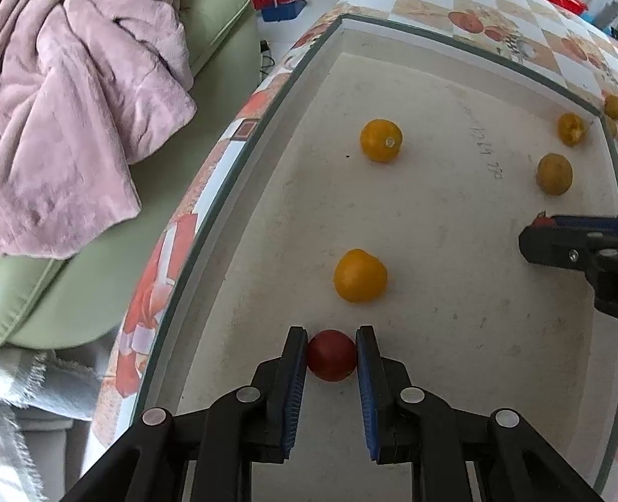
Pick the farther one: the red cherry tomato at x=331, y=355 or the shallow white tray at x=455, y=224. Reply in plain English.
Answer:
the shallow white tray
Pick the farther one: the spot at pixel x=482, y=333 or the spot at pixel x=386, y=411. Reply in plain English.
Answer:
the spot at pixel x=482, y=333
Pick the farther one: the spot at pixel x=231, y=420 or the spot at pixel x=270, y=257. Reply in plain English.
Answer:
the spot at pixel x=270, y=257
